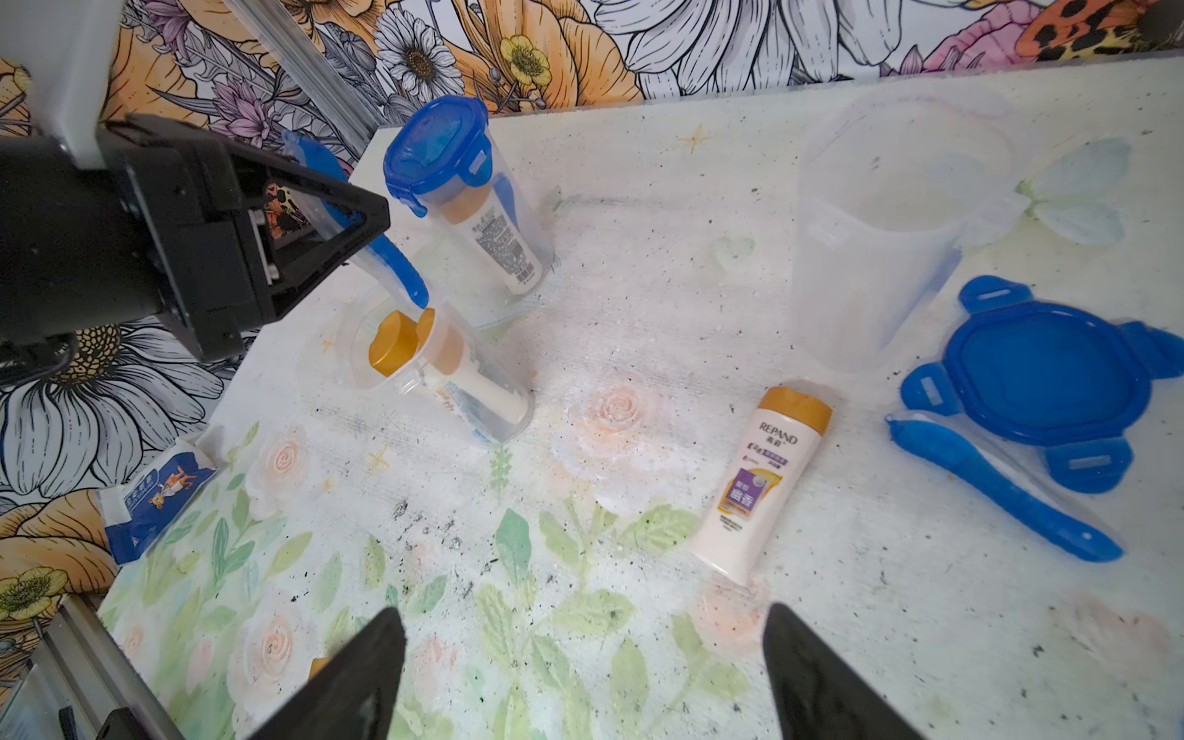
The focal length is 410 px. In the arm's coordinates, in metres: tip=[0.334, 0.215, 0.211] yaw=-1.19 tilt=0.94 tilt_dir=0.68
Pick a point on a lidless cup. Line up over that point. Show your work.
Lidless cup: pixel (503, 420)
Spot straight below the gripper: (697, 599)
Error right in the picture ≈ -0.142 m
Error up in the picture ≈ 0.122 m
Picture right, in the arm's axes = (cos(yaw), sin(yaw)) = (cos(-1.19), sin(-1.19)) = (0.372, -0.928)
Picture up, in the arm's axes = (-sin(yaw), cos(yaw)) = (0.928, 0.372)
Move = error right × picture right + error up × picture up = -0.142 × (0.372, -0.928) + 0.122 × (0.928, 0.372) = (0.060, 0.177) m
Target = tip + move = (0.334, 0.215) + (0.060, 0.177) = (0.394, 0.392) m
Distance to move = √(0.060² + 0.177²) = 0.187 m
Lined up before moving (within 0.02 m)? 0.187 ≥ 0.02, so no
